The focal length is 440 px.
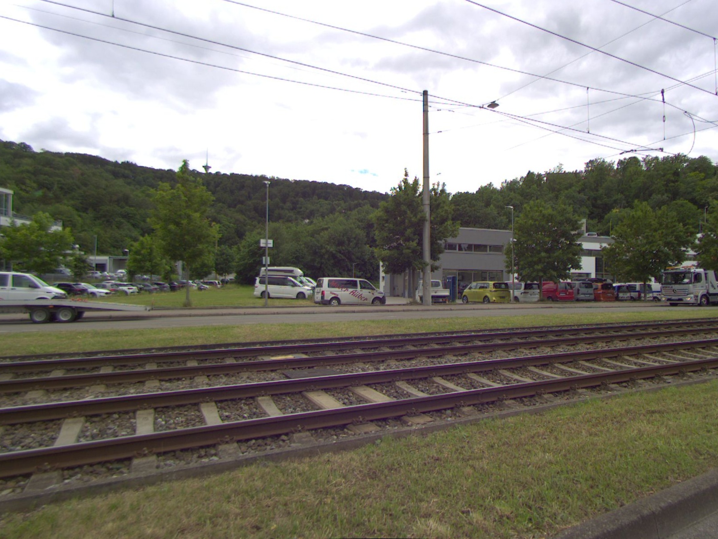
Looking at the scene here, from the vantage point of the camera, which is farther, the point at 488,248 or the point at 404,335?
the point at 488,248

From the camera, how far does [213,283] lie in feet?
225

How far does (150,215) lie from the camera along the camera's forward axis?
77.0 ft

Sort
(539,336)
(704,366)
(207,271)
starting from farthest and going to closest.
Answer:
(207,271) > (539,336) > (704,366)

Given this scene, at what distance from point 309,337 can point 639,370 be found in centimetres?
639

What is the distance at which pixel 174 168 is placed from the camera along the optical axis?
23681 mm

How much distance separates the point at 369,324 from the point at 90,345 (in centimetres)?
618

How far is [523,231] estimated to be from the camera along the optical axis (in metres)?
32.6

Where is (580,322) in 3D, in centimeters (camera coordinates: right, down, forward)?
(711, 163, 1380)

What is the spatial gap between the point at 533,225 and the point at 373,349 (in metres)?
27.2

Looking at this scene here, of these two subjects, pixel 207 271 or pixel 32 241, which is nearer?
pixel 32 241

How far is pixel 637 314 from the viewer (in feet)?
52.0

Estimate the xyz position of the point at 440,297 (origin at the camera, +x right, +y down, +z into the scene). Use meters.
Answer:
(5.84, 1.90, 31.35)

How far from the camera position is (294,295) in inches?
1559

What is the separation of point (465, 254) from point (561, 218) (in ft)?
48.6

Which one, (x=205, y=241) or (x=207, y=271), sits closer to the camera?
(x=205, y=241)

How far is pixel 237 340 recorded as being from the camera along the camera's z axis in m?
9.39

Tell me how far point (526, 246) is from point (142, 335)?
28488mm

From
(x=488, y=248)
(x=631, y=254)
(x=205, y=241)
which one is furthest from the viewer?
(x=488, y=248)

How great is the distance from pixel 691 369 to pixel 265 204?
74.4 ft

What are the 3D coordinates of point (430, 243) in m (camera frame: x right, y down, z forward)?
(4.48, -1.57, 27.53)

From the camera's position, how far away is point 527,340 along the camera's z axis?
983 centimetres

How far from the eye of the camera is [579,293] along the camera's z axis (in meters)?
36.8
